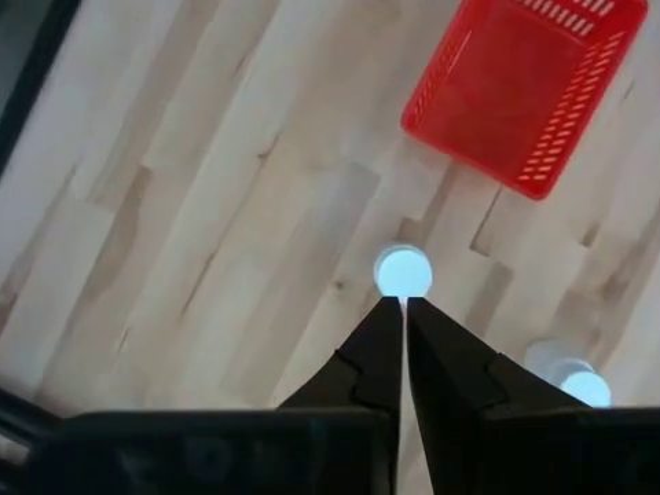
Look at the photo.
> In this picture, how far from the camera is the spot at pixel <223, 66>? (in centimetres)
37.5
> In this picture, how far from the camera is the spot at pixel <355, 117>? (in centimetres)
36.0
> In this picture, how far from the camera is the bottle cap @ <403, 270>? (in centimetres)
29.3
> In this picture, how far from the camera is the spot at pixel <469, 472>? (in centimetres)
6.4
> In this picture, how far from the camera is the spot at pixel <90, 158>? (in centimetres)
38.9
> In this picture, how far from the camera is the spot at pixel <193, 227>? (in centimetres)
37.6
